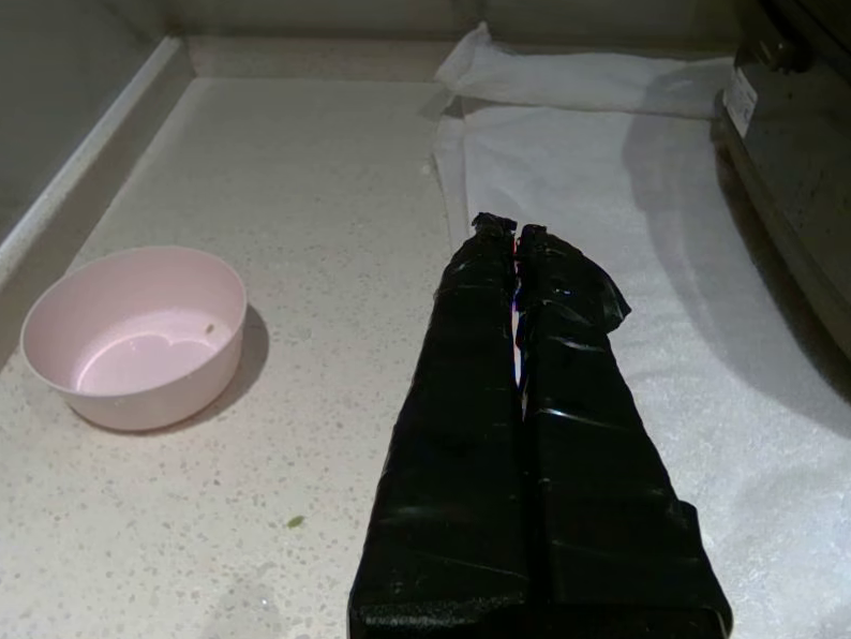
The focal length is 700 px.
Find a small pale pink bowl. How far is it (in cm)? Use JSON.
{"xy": [133, 325], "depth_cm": 42.2}
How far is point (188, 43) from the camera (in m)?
0.649
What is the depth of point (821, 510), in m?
0.344
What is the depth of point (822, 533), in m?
0.335
